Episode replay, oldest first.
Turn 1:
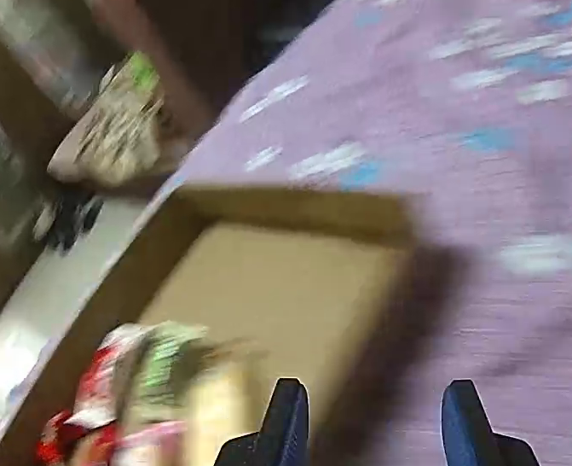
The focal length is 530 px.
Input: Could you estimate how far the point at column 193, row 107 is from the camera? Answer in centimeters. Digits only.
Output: 139.6
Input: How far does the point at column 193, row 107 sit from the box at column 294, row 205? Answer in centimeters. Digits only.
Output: 119.1
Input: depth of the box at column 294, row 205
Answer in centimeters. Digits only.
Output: 28.0
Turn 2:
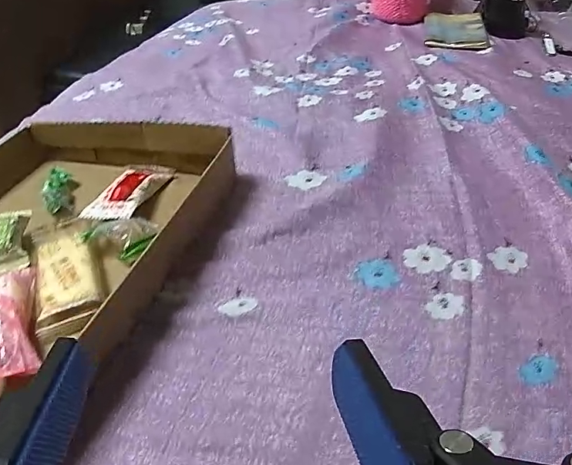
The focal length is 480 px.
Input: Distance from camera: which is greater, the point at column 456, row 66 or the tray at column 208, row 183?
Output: point at column 456, row 66
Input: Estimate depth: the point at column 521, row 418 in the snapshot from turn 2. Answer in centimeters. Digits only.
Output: 17.4
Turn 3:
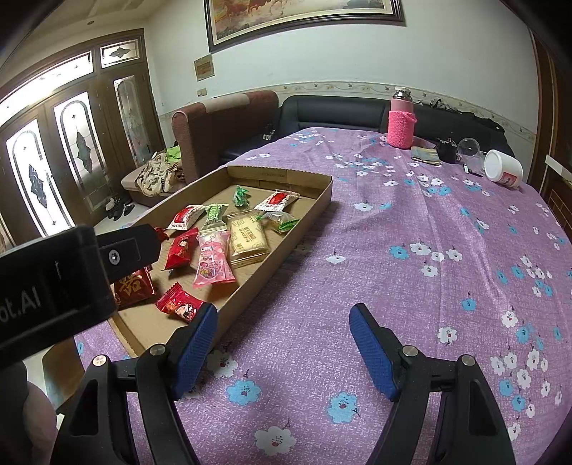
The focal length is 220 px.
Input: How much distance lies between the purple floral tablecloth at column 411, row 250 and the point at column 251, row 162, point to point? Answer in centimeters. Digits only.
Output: 36.7
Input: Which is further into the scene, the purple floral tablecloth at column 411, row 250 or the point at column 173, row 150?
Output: point at column 173, row 150
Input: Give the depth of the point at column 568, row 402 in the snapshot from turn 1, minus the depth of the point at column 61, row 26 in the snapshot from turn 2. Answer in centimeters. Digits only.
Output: -115.1
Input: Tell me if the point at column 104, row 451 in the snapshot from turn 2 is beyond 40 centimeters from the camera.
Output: no
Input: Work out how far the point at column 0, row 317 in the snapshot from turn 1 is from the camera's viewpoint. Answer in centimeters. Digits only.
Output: 277.4
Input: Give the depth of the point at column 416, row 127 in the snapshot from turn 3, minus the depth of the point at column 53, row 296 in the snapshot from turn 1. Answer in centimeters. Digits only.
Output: -137.8
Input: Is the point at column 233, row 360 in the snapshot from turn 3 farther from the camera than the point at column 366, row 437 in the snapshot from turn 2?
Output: yes
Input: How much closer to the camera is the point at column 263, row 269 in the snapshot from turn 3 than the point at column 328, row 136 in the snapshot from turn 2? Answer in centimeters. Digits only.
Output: 17.6
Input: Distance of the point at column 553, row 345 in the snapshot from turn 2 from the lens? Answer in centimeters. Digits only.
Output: 19.9
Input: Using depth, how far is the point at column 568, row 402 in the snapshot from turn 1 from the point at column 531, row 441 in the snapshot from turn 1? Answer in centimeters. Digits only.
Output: 1.9
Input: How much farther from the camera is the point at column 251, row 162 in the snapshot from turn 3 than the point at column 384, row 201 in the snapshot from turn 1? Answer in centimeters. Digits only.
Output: 22.5
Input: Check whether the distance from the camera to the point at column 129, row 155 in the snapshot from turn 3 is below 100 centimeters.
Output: no
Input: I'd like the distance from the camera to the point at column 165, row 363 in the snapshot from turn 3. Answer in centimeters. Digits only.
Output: 6.6
